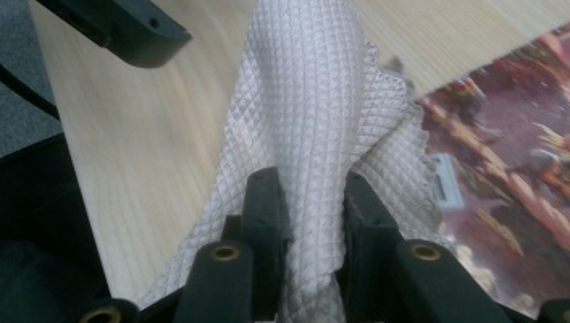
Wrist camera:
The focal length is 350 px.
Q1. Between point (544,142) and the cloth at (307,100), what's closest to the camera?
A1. cloth at (307,100)

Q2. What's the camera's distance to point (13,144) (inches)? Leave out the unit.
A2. 34.5

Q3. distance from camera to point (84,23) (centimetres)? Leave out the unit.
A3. 9.7

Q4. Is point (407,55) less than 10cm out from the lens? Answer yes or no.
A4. no

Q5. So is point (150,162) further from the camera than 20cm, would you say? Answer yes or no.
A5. no

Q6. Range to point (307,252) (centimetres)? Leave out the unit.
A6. 7.3

